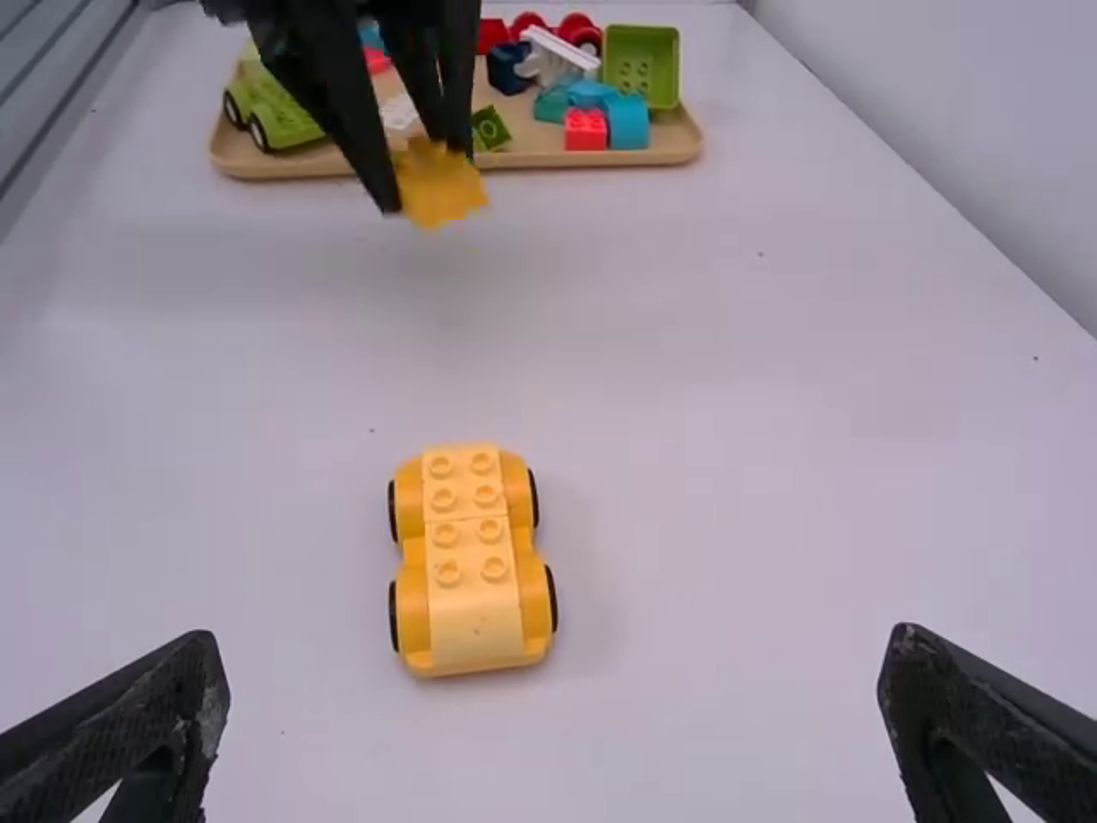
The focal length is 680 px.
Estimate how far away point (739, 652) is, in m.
0.26
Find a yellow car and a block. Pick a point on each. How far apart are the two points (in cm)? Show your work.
Yellow car: at (470, 592), depth ≈ 23.3 cm
Block: at (626, 110), depth ≈ 51.6 cm
Offset across the image ≈ 31.0 cm
Depth offset = 51.6 - 23.3 = 28.3 cm
Total distance = √(offset across the image² + depth offset²) = √(31.0² + 28.3²) = 42.0 cm
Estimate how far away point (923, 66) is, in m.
0.56
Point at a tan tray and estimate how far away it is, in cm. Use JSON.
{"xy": [535, 146], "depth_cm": 53.1}
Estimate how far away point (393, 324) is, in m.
0.38
